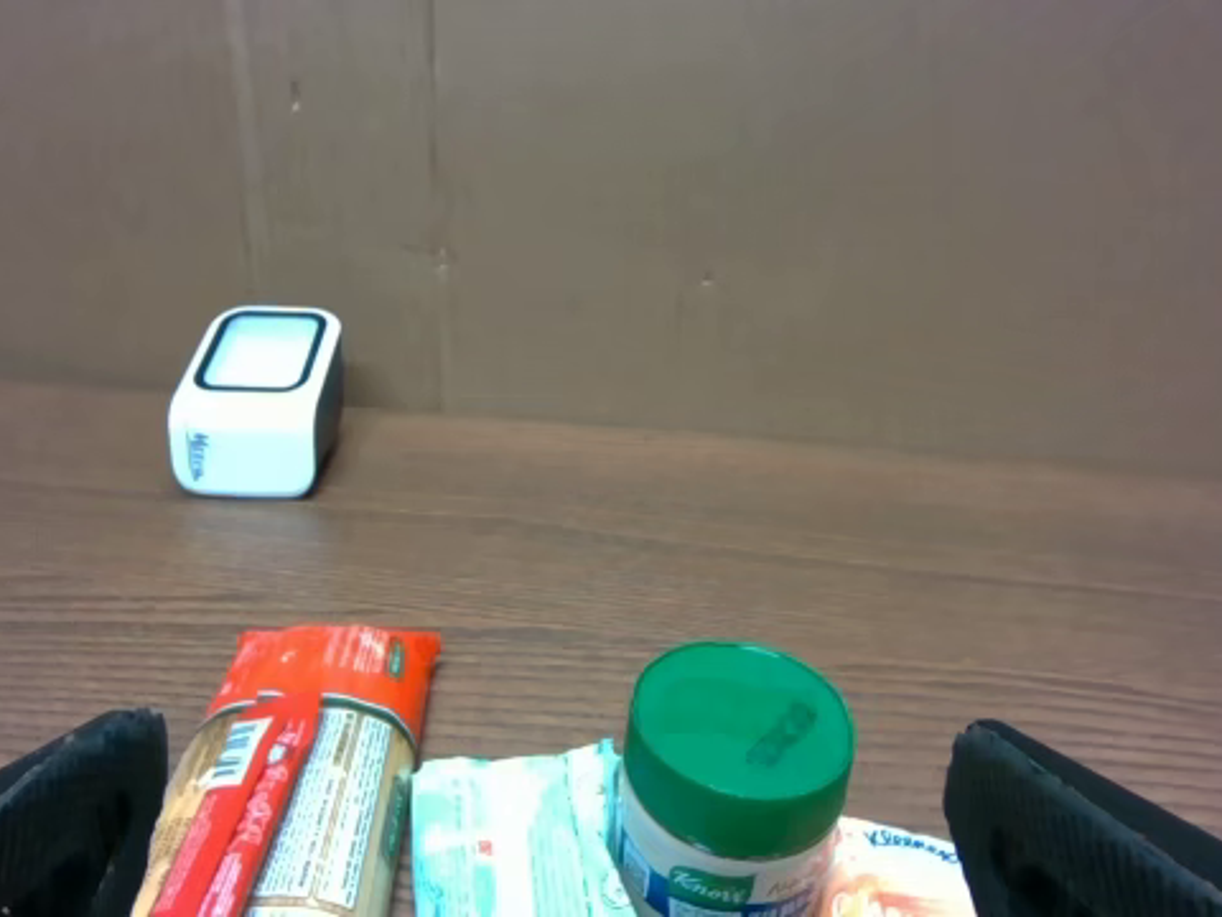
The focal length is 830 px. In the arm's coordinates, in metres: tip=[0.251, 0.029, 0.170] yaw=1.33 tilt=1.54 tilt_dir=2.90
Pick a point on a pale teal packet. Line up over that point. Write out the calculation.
Pale teal packet: at (507, 816)
Spot straight below the gripper: below the image
Gap right in the image ≈ -0.012 m
Gap up in the image ≈ 0.124 m
Image right, in the arm's axes = (cos(yaw), sin(yaw)) = (cos(1.33), sin(1.33)) = (0.238, 0.971)
Image up, in the arm's axes = (-sin(yaw), cos(yaw)) = (-0.971, 0.238)
Move = gap right × image right + gap up × image up = -0.012 × (0.238, 0.971) + 0.124 × (-0.971, 0.238) = (-0.123, 0.018) m
New position = tip + move = (0.251, 0.029) + (-0.123, 0.018) = (0.128, 0.047) m
Distance to move = √((-0.123)² + 0.018²) = 0.124 m
Already lined up (within 0.02 m)? 0.124 ≥ 0.02, so no
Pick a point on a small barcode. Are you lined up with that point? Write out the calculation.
Small barcode: at (248, 729)
Spot straight below the gripper: below the image
Gap right in the image ≈ -0.103 m
Gap up in the image ≈ 0.145 m
Image right, in the arm's axes = (cos(yaw), sin(yaw)) = (cos(1.33), sin(1.33)) = (0.238, 0.971)
Image up, in the arm's axes = (-sin(yaw), cos(yaw)) = (-0.971, 0.238)
Move = gap right × image right + gap up × image up = -0.103 × (0.238, 0.971) + 0.145 × (-0.971, 0.238) = (-0.165, -0.066) m
New position = tip + move = (0.251, 0.029) + (-0.165, -0.066) = (0.086, -0.037) m
Distance to move = √((-0.165)² + (-0.066)²) = 0.178 m
Lined up (within 0.02 m)? 0.178 ≥ 0.02, so no
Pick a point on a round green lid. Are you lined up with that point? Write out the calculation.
Round green lid: at (742, 737)
Spot straight below the gripper: below the image
Gap right in the image ≈ 0.055 m
Gap up in the image ≈ 0.103 m
Image right, in the arm's axes = (cos(yaw), sin(yaw)) = (cos(1.33), sin(1.33)) = (0.238, 0.971)
Image up, in the arm's axes = (-sin(yaw), cos(yaw)) = (-0.971, 0.238)
Move = gap right × image right + gap up × image up = 0.055 × (0.238, 0.971) + 0.103 × (-0.971, 0.238) = (-0.087, 0.078) m
New position = tip + move = (0.251, 0.029) + (-0.087, 0.078) = (0.164, 0.107) m
Distance to move = √((-0.087)² + 0.078²) = 0.117 m
Lined up (within 0.02 m)? 0.117 ≥ 0.02, so no
